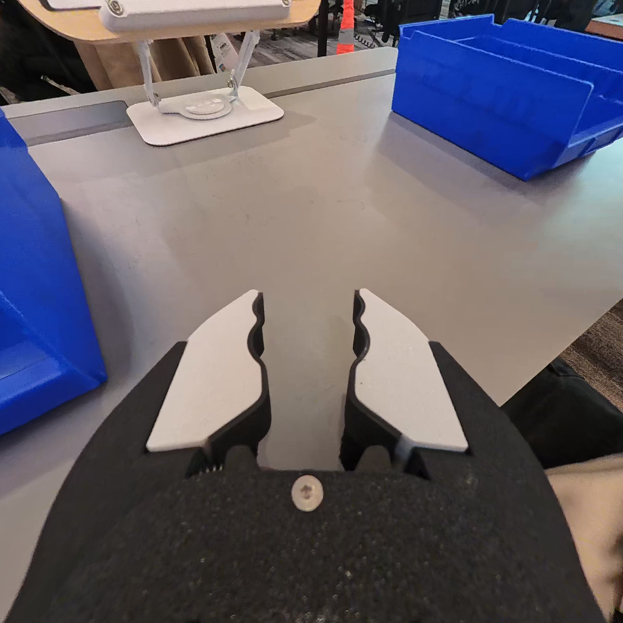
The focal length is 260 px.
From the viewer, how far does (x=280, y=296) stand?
0.229 metres

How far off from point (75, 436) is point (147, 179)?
0.297 meters

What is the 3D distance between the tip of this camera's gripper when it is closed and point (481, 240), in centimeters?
23.3

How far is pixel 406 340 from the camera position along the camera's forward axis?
0.092 metres

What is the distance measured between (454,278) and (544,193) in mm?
215

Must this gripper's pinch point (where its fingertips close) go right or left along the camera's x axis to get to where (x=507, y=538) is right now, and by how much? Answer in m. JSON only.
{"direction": "right", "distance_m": 0.036}

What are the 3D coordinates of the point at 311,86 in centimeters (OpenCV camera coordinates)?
(0.0, -44.7, 52.0)

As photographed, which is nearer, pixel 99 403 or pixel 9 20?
pixel 99 403

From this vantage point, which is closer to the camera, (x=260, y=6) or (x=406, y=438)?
(x=406, y=438)

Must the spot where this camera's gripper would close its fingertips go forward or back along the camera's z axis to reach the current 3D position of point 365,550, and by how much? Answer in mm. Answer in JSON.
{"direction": "back", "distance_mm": 101}

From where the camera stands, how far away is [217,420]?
0.216ft

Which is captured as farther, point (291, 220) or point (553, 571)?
point (291, 220)

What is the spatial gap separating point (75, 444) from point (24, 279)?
0.338 feet

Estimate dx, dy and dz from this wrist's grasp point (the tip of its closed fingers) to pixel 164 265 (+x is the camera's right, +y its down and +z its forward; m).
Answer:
(-0.137, -0.034, 0.103)

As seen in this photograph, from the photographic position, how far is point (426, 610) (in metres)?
0.037

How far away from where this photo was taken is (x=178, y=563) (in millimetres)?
41

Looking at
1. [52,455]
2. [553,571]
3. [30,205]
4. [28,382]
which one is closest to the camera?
[553,571]

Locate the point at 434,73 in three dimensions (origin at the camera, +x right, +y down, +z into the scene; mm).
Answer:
(173, -335, 368)

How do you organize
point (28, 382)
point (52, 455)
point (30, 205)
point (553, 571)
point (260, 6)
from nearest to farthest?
point (553, 571) < point (28, 382) < point (52, 455) < point (30, 205) < point (260, 6)

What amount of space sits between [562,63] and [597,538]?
605 millimetres

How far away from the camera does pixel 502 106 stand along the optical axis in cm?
31.9

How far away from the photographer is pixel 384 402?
0.071 m

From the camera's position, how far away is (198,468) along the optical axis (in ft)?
0.199

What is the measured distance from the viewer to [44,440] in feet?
0.532

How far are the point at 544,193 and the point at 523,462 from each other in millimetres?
406

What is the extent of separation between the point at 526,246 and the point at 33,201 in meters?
0.442

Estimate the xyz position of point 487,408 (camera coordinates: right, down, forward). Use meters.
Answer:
(0.046, 0.026, 0.069)
